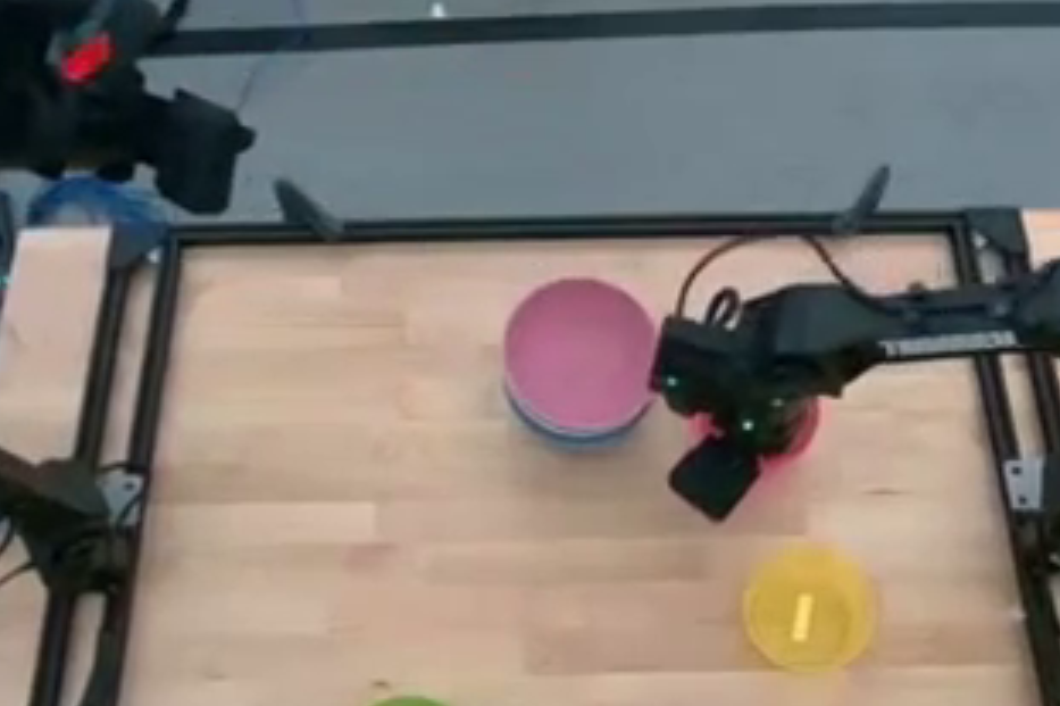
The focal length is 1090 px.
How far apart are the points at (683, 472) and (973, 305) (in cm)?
29.5
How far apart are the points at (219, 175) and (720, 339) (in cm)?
40.5
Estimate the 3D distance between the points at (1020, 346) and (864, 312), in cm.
10.7
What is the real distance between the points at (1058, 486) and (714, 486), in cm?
28.7
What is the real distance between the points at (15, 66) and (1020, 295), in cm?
60.7
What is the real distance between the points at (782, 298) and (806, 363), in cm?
5.5
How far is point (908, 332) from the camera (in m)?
0.746
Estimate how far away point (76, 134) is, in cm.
60.5
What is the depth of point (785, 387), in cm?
80.0
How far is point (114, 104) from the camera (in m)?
0.623
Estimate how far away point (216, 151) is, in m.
0.606
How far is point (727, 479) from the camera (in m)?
0.931
